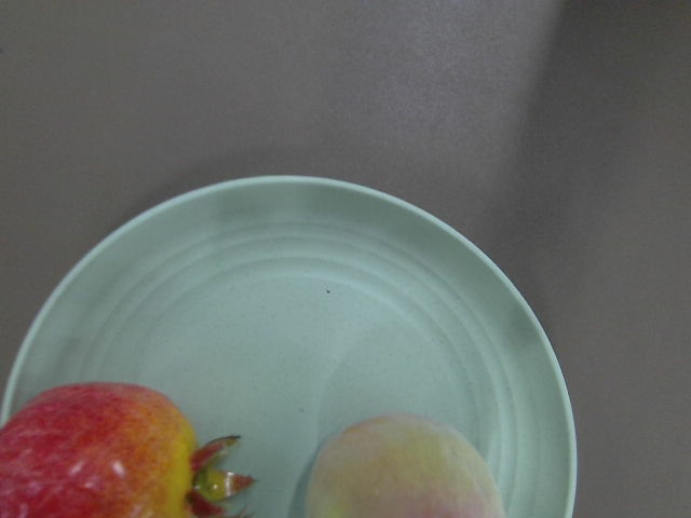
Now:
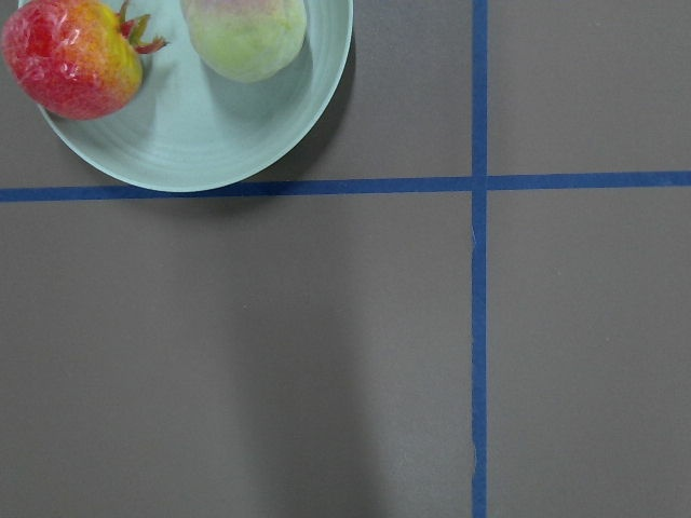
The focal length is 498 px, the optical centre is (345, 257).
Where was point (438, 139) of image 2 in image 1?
out of view
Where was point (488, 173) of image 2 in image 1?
out of view
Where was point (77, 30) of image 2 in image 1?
out of view
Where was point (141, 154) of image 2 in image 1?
out of view
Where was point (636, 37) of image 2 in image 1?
out of view
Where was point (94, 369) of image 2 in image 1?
out of view
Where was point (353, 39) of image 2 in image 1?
out of view
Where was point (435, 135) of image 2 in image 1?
out of view
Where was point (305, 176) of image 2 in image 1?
out of view
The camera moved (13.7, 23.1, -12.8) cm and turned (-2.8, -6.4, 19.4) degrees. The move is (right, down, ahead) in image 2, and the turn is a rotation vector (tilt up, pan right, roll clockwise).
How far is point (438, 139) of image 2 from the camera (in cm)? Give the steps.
In image 1: out of view, so can't triangulate
Estimated depth ≈ 34.6 cm
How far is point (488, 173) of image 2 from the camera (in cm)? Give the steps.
In image 1: out of view, so can't triangulate
Estimated depth ≈ 34.5 cm
